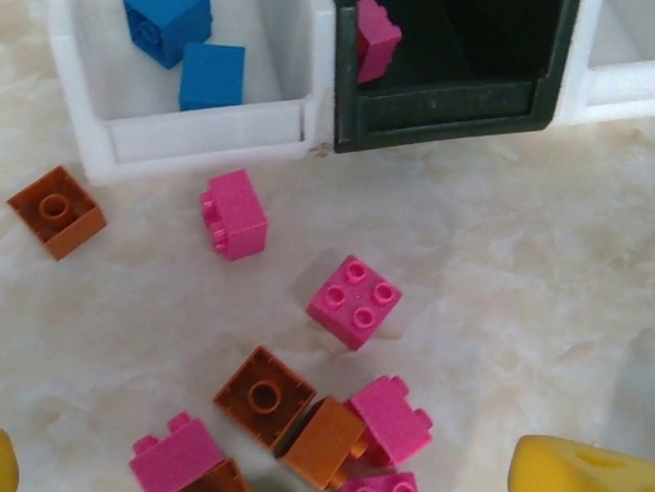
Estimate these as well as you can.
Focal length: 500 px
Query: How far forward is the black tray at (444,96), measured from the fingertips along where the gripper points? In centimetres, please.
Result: 19.7 centimetres
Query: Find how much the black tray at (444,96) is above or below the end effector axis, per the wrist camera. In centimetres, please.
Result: 4.4 centimetres up
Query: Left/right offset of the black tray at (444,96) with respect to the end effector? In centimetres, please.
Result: 9.2 centimetres right
